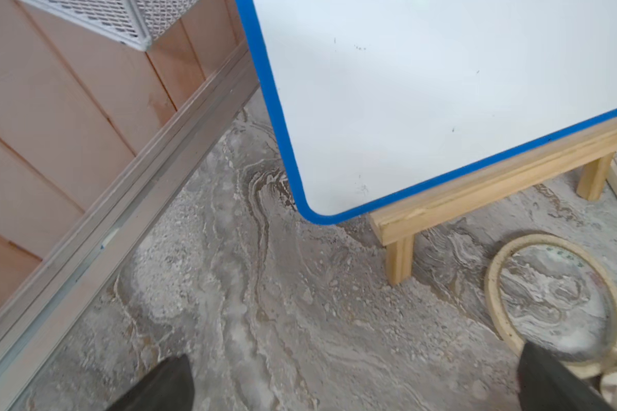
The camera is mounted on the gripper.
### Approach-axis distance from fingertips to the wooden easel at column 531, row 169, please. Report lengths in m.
~0.121 m

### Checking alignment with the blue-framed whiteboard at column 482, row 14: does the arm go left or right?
right

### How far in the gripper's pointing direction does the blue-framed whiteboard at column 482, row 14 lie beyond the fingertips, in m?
~0.111 m

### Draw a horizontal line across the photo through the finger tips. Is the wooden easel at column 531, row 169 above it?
yes

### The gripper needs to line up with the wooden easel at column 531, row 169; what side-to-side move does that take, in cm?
right: 10.6 cm

